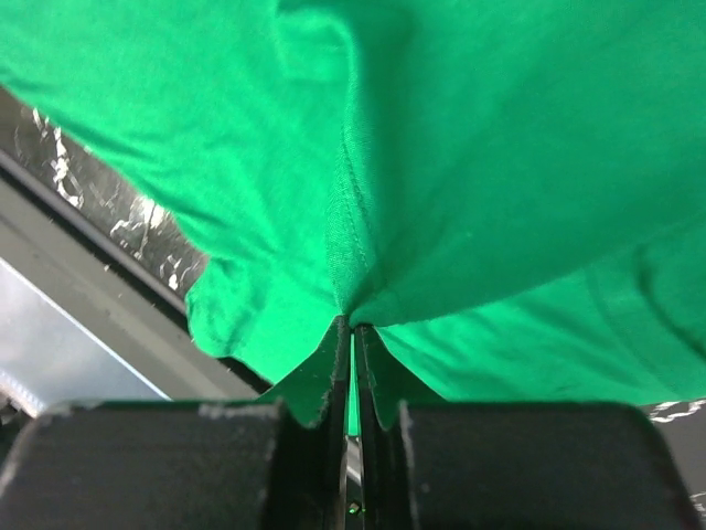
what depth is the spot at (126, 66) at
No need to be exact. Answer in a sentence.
It's about 238 millimeters away.

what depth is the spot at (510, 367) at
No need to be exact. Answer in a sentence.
It's about 230 millimeters away.

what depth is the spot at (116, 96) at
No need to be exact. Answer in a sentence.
It's about 253 millimeters away.

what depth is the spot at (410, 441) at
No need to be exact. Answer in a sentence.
It's about 32 millimeters away.

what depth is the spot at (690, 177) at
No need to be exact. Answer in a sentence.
It's about 151 millimeters away.

